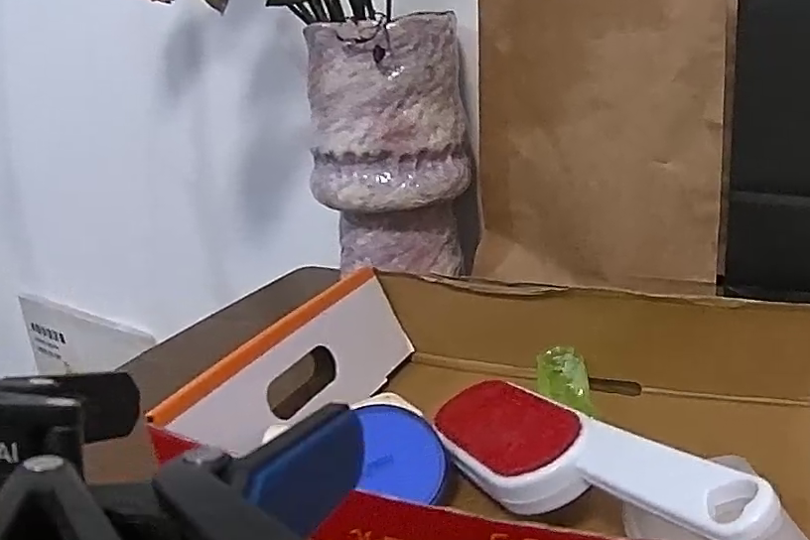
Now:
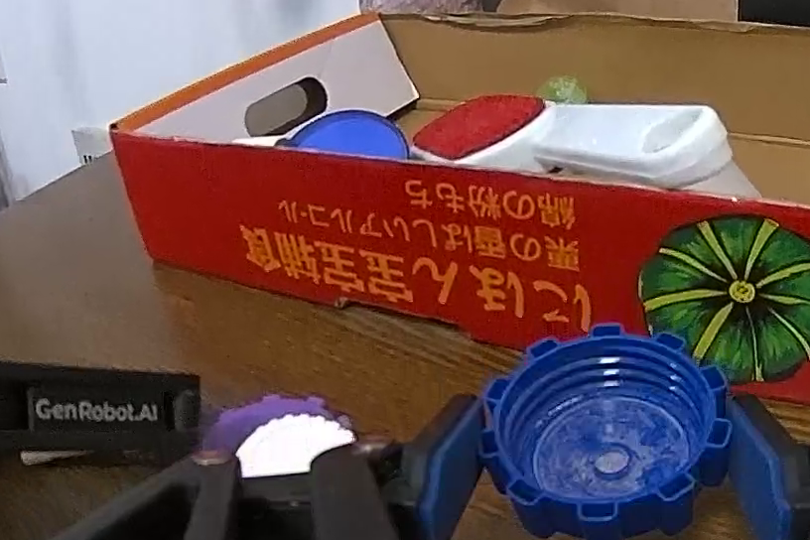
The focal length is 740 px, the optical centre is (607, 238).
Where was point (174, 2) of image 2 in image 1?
[131, 188]
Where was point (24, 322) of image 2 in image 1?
out of view
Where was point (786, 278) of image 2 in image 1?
out of view
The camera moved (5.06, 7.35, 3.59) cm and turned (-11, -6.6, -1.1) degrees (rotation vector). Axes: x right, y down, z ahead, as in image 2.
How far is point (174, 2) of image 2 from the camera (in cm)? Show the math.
Match in image 1: (131, 188)
Lens distortion: too large to triangulate
Depth ≈ 81.1 cm
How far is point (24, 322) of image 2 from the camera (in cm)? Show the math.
Match in image 1: out of view, so can't triangulate
Depth ≈ 27.0 cm
